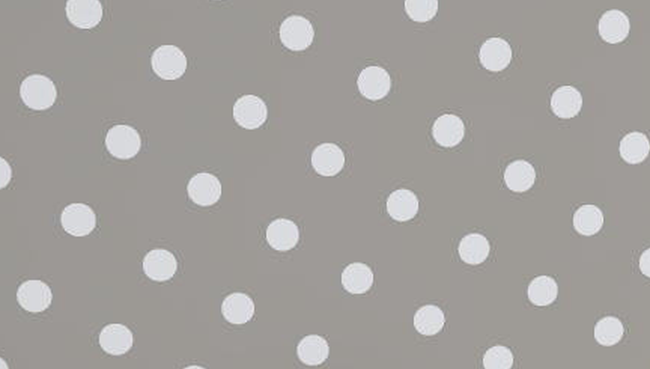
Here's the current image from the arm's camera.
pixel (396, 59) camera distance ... 0.10 meters
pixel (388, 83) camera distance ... 0.10 meters
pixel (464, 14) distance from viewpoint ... 0.10 meters
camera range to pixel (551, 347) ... 0.11 meters
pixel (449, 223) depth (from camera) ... 0.11 meters
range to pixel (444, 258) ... 0.11 meters
